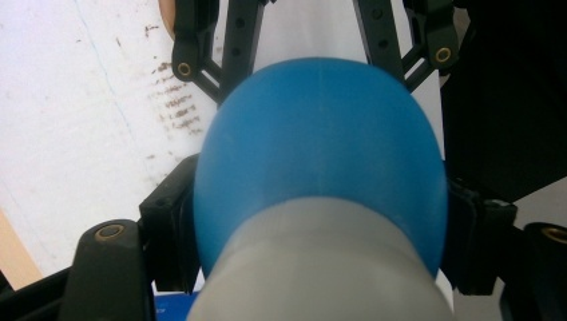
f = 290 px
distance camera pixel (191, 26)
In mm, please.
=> 102 mm
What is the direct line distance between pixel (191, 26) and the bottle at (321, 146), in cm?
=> 7 cm
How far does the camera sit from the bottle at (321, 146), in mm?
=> 66 mm
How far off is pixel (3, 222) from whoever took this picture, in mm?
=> 356 mm
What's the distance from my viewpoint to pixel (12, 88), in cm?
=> 29 cm
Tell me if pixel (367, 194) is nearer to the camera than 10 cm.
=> yes
